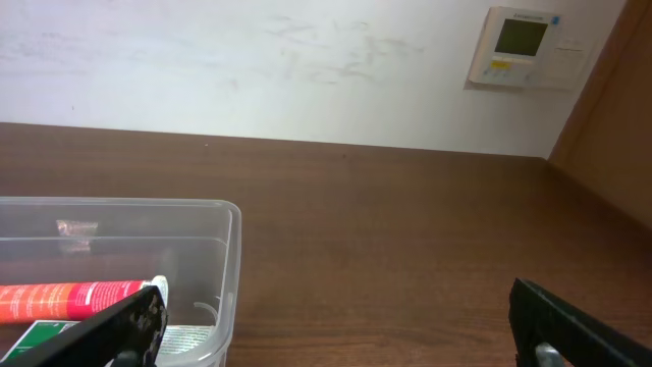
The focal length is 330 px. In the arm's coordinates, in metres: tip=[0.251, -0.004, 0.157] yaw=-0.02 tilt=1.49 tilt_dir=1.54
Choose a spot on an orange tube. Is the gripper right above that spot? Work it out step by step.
Orange tube: at (70, 300)
Spot straight below the gripper: below the image
Offset right in the image ≈ -0.175 m
Offset up in the image ≈ 0.105 m
Image right, in the arm's axes = (cos(yaw), sin(yaw)) = (cos(-0.02), sin(-0.02)) = (1.000, -0.020)
Image up, in the arm's axes = (-sin(yaw), cos(yaw)) = (0.020, 1.000)
Move = offset right × image right + offset up × image up = -0.175 × (1.000, -0.020) + 0.105 × (0.020, 1.000) = (-0.173, 0.108) m
New position = tip + move = (0.251, -0.004) + (-0.173, 0.108) = (0.078, 0.104) m
Length of the move = √((-0.173)² + 0.108²) = 0.204 m
Lined up (within 0.02 m)? 0.204 ≥ 0.02, so no
